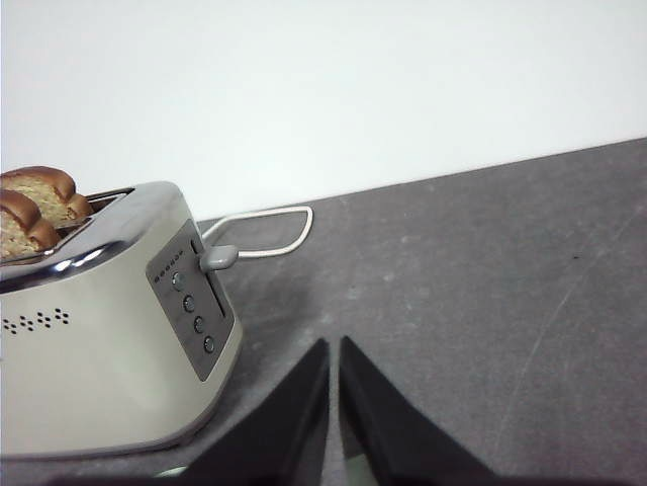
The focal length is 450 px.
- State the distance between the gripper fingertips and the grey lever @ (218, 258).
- It's 0.270 m.
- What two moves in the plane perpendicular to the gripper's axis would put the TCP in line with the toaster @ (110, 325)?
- You'd move 0.149 m left and 0.092 m down.
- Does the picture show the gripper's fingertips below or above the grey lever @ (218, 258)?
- In the picture, the gripper's fingertips are below the grey lever @ (218, 258).
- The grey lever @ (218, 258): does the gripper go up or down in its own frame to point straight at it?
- Shift down.
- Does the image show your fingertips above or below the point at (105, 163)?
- The fingertips appear below the point at (105, 163) in the image.
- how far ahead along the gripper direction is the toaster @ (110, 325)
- Close to 0.163 m.
